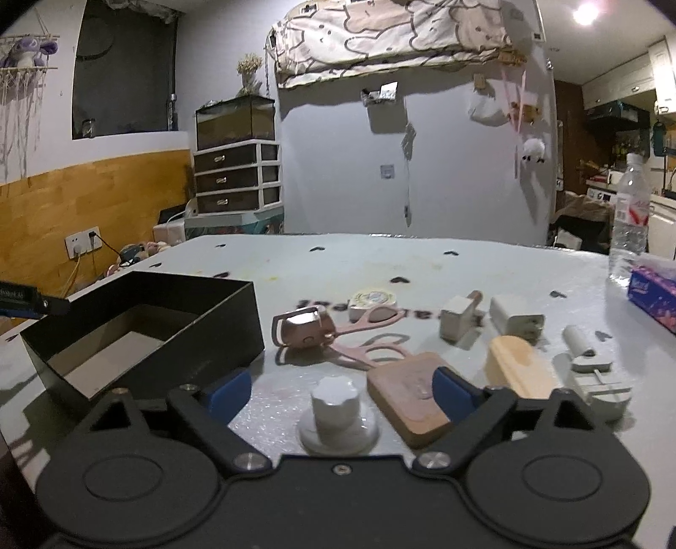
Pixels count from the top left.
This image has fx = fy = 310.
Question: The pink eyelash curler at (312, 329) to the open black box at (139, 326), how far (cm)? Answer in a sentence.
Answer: The actual distance between the pink eyelash curler at (312, 329) and the open black box at (139, 326) is close to 22.8 centimeters.

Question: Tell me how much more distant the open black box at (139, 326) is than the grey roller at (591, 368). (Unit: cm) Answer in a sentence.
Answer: Relative to the grey roller at (591, 368), the open black box at (139, 326) is further back by 13.0 centimeters.

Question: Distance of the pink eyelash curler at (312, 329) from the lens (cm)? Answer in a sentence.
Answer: The camera is separated from the pink eyelash curler at (312, 329) by 27.0 centimeters.

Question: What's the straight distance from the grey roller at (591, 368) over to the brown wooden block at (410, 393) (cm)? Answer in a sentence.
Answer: The straight-line distance between the grey roller at (591, 368) and the brown wooden block at (410, 393) is 15.7 centimeters.

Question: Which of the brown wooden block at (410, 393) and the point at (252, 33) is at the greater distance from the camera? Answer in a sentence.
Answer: Checking the brown wooden block at (410, 393) against the point at (252, 33), the farther from the camera turns out to be the point at (252, 33).

